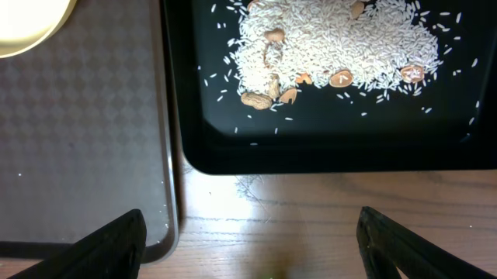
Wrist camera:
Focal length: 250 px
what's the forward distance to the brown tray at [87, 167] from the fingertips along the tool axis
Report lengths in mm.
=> roughly 149 mm
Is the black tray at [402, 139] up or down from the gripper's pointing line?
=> down
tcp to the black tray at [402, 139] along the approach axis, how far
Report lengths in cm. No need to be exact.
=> roughly 14 cm
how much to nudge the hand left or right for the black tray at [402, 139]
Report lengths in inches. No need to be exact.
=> 6 in right
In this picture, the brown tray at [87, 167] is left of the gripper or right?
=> left
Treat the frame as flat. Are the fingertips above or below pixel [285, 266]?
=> above
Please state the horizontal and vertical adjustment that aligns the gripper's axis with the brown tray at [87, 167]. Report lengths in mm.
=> 165 mm left and 64 mm down
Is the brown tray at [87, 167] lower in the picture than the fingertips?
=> no
